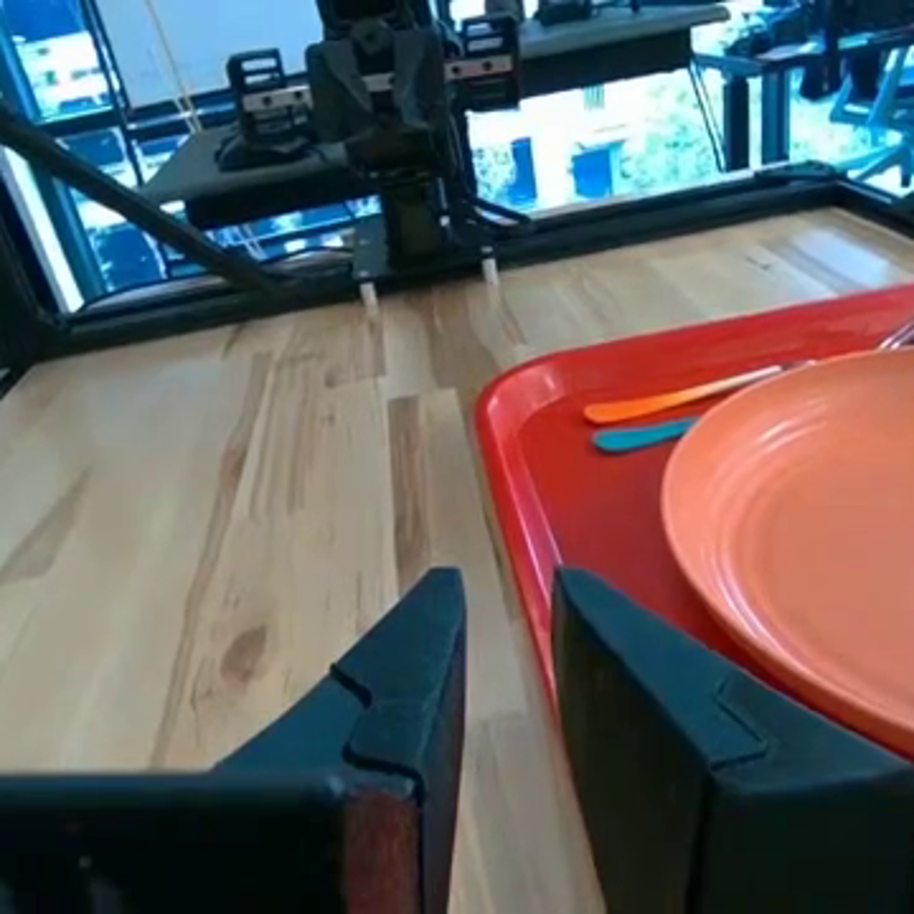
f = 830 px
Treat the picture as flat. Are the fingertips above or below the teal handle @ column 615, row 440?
Below.
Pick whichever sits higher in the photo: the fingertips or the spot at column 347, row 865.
The fingertips.
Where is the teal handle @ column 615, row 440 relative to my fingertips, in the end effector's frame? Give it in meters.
Right 0.083 meters, then down 0.085 meters, then forward 0.309 meters.
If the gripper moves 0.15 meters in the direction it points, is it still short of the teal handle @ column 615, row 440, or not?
Yep.
